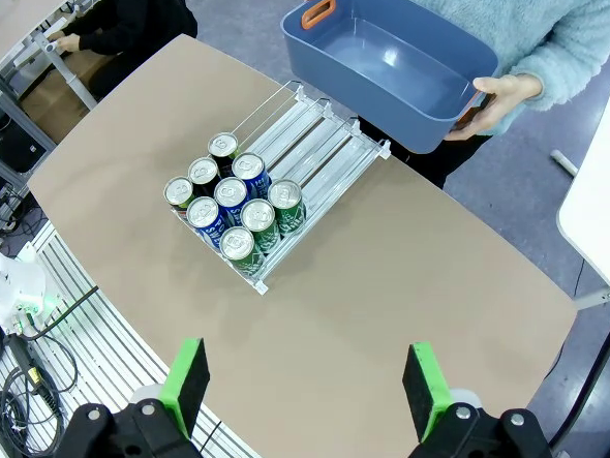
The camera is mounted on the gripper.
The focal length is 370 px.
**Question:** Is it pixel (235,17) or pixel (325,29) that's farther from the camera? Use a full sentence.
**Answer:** Between pixel (235,17) and pixel (325,29), the one lying at greater depth is pixel (235,17).

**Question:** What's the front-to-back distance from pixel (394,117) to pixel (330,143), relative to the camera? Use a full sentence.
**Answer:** Pixel (330,143) sits deeper in the scene than pixel (394,117), by 28.4 centimeters.

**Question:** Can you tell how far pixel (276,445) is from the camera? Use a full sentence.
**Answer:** Pixel (276,445) lies at roughly 55.9 centimeters from the camera.

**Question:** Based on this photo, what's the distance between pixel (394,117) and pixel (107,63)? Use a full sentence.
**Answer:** The segment joining pixel (394,117) and pixel (107,63) has a length of 169.7 centimeters.

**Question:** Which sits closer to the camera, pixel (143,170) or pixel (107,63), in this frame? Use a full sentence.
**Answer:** In the comparison between pixel (143,170) and pixel (107,63), the closer to the camera is pixel (143,170).

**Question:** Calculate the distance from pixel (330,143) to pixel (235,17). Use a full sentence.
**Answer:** The real-world distance between pixel (330,143) and pixel (235,17) is approximately 185.0 centimeters.

